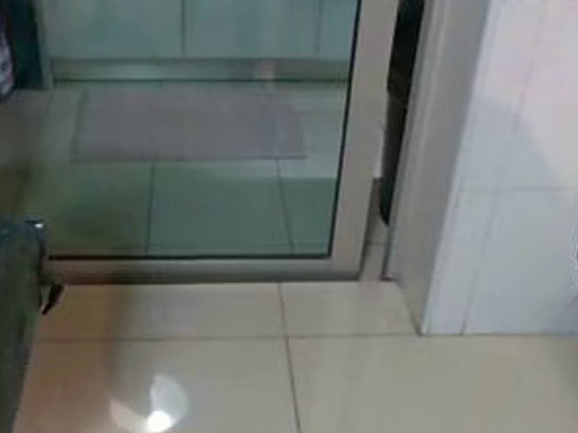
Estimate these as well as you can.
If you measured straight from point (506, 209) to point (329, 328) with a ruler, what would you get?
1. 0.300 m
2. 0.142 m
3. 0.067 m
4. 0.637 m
1
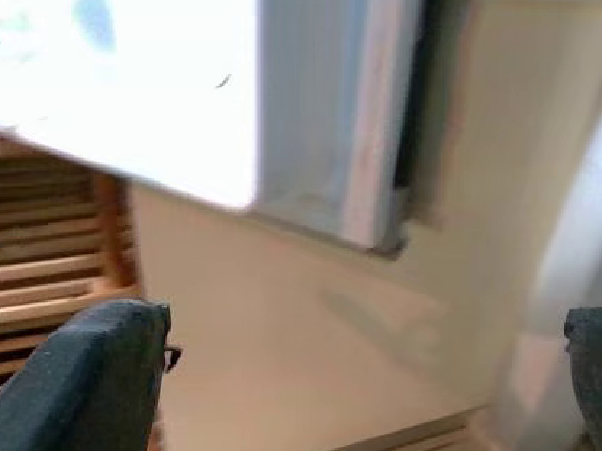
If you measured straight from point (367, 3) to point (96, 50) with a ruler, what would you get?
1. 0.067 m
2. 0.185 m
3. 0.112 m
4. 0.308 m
2
